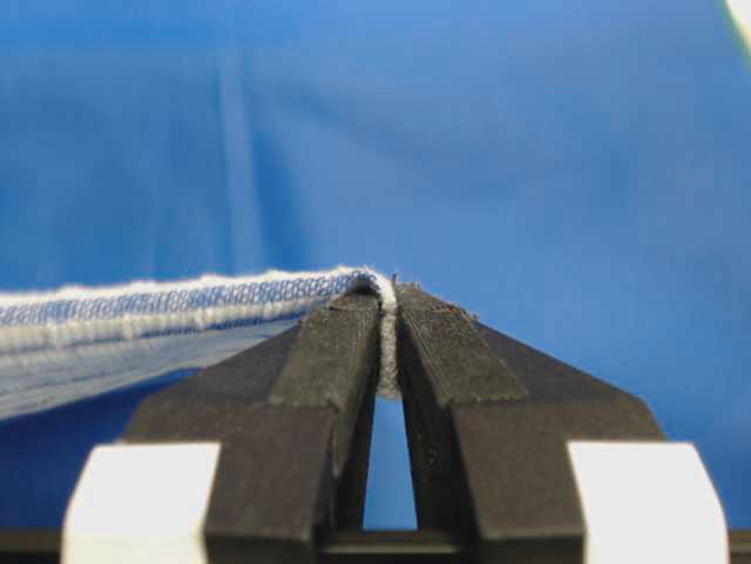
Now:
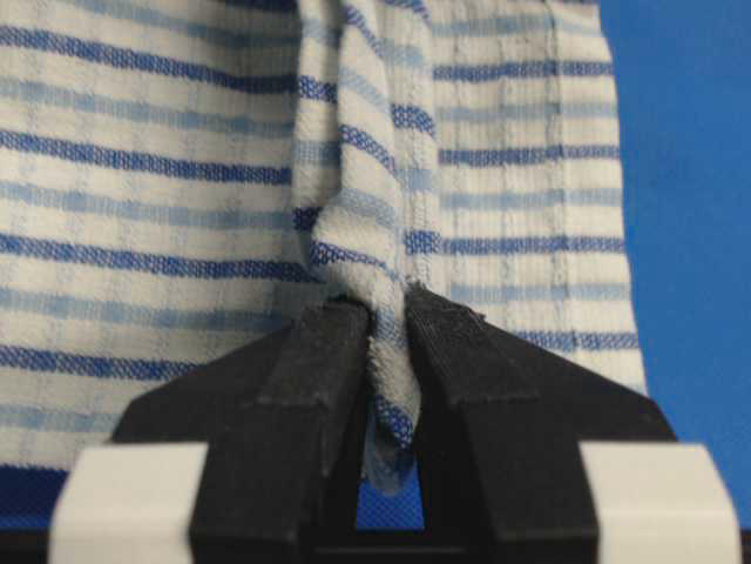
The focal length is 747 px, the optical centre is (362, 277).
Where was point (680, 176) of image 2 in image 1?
out of view
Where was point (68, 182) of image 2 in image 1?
out of view
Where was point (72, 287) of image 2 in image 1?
out of view
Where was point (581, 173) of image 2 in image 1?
out of view
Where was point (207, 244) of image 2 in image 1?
out of view
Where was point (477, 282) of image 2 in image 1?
out of view
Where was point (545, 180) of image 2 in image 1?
out of view
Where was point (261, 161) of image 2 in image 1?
out of view
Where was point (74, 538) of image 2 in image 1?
on the gripper
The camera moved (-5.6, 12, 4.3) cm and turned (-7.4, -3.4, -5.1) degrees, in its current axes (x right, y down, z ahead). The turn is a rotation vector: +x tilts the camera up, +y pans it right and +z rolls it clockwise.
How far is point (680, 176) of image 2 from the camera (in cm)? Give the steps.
Match in image 1: out of view, so can't triangulate
Depth ≈ 23.0 cm
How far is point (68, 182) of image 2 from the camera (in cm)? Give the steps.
Match in image 1: out of view, so can't triangulate
Depth ≈ 18.5 cm
